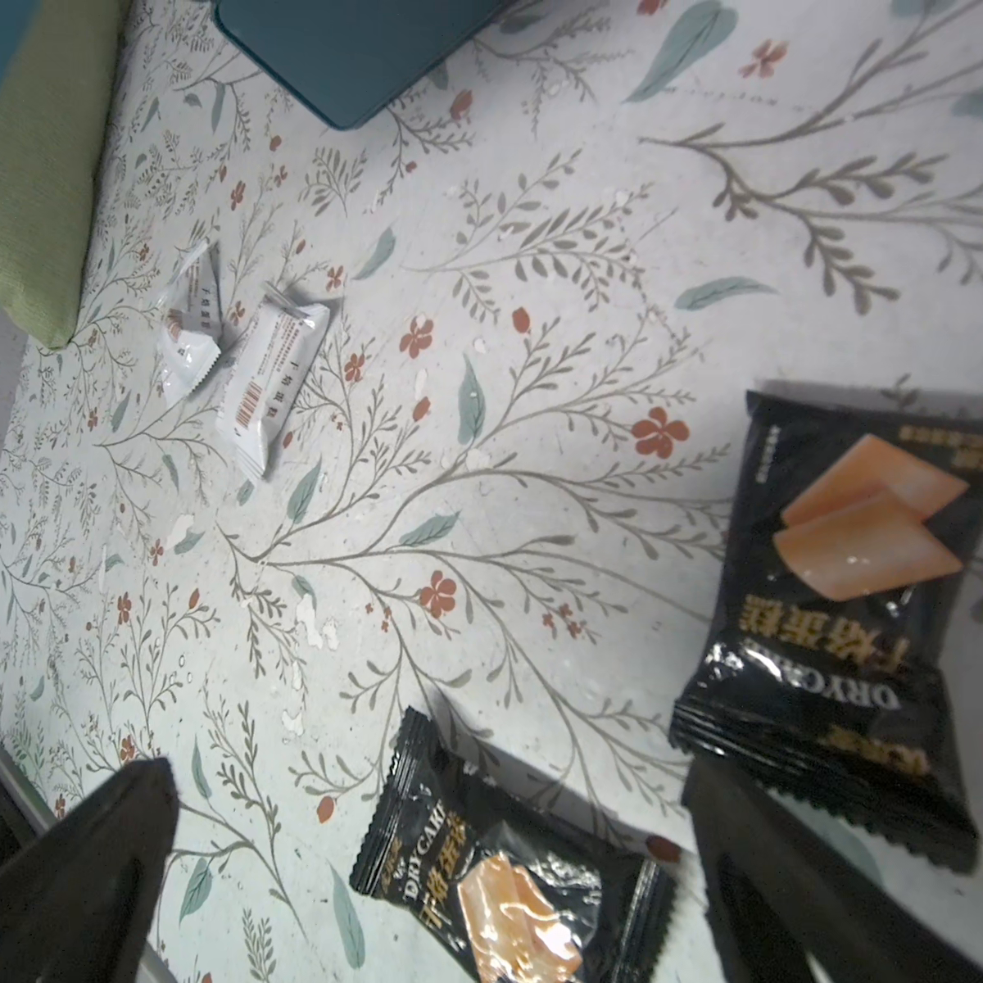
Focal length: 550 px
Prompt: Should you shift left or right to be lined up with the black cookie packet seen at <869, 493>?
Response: Right.

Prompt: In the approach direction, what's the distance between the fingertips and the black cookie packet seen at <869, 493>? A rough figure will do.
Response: 4 cm.

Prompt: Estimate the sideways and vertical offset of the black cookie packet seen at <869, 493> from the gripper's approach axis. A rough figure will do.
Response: Right: 9 cm, up: 4 cm.

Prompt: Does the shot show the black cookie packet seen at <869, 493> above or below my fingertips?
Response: Above.

